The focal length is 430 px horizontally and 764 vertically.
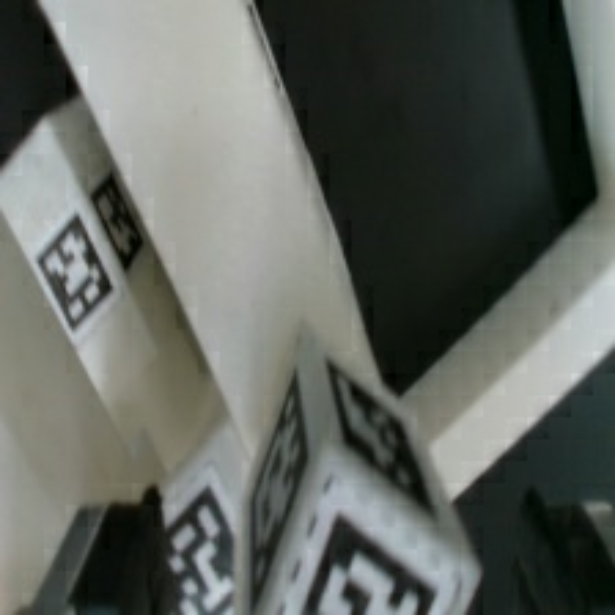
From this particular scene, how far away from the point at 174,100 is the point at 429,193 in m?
0.139

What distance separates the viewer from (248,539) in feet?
0.277

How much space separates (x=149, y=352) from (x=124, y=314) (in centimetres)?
1.2

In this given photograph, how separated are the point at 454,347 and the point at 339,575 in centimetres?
15.9

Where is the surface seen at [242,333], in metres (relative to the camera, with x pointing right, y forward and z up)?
(-0.015, 0.093, -0.004)

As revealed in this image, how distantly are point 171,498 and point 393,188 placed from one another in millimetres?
129

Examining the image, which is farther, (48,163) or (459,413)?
(459,413)

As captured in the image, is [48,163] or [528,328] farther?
[528,328]

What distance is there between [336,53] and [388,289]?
2.55 inches

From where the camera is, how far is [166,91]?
0.267 feet

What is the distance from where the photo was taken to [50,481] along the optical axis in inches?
3.87

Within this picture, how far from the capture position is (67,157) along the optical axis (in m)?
0.151

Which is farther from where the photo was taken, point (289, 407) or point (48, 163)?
point (48, 163)

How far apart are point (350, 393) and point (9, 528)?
78 mm

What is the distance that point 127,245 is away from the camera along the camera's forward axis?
0.168 metres

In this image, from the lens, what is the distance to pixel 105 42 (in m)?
0.079

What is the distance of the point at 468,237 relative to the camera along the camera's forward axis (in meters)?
0.202

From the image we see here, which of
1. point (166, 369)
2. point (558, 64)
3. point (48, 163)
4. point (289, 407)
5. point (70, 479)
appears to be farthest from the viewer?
point (558, 64)

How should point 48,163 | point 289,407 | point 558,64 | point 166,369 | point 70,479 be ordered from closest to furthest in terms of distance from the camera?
1. point 289,407
2. point 70,479
3. point 48,163
4. point 166,369
5. point 558,64

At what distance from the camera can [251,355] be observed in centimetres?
9.4

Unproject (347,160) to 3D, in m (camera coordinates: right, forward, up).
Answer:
(0.016, 0.190, 0.035)

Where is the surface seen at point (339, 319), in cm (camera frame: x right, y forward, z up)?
(0.6, 9.5, -0.2)

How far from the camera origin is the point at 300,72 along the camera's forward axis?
0.597ft
